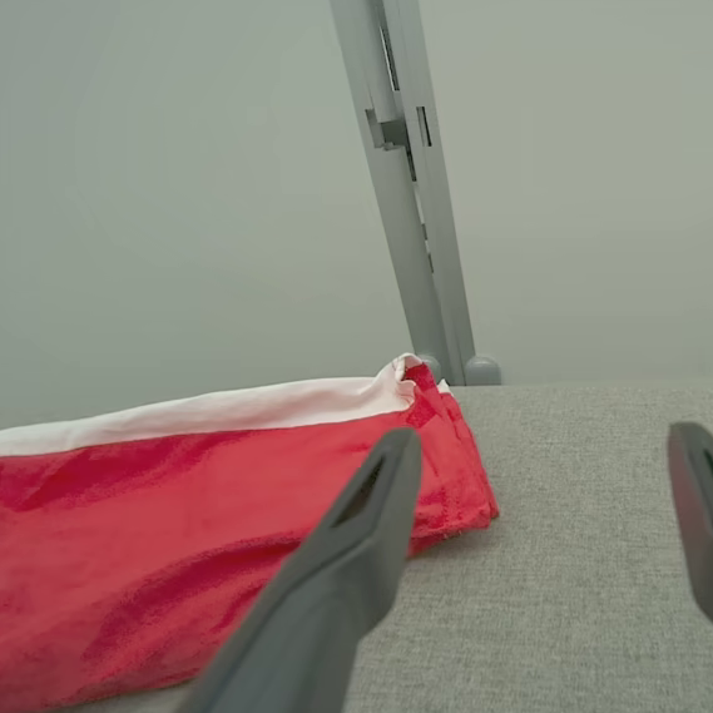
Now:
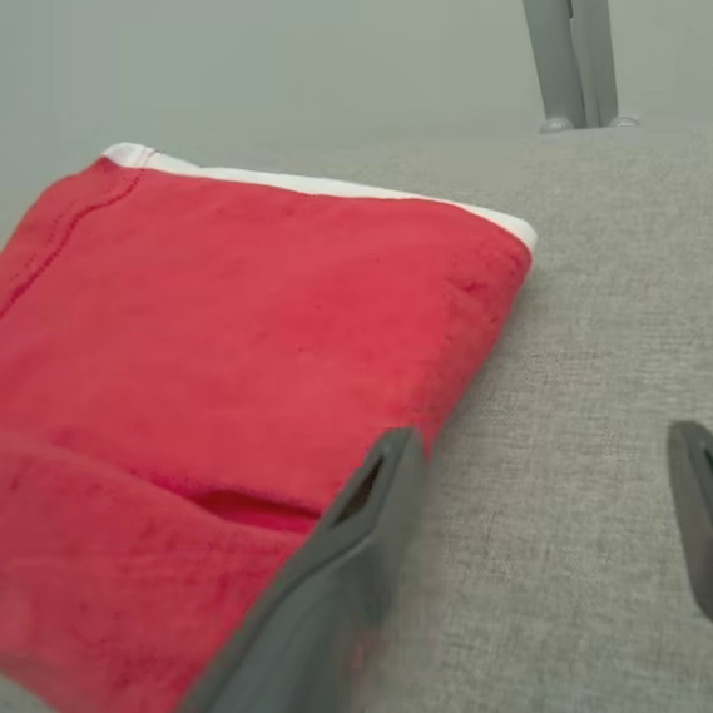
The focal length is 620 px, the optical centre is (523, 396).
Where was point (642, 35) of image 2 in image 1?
[490, 298]
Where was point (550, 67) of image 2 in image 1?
[417, 315]
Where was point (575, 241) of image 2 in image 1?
hidden
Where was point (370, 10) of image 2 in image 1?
[262, 264]
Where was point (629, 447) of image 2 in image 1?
[378, 692]
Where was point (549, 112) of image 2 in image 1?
[417, 350]
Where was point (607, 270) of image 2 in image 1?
hidden
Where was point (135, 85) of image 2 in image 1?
[33, 307]
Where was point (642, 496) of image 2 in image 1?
out of view
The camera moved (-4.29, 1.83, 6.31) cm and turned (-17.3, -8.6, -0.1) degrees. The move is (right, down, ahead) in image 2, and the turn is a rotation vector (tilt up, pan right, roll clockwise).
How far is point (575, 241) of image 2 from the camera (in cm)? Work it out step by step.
Match in image 1: hidden, so can't triangulate
Depth by eye ≈ 23.0 cm
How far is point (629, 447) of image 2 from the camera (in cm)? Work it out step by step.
Match in image 1: (378, 692)
Lens distortion: small
With the camera's turn undone = (378, 692) rotated by (17.3, 8.6, 0.1) degrees = (482, 481)
Disparity in x = 482 - 629 = -147 px
Pixels from centre = 482 - 523 = -41 px
Depth = (focal length * move right - pixels from centre * move ahead) / disparity = (620 * (-4.29) - (-41) * 6.31) / (-147) = (-2659.8 - (-258.71)) / (-147) = -2401.09 / (-147) = 16.3 cm
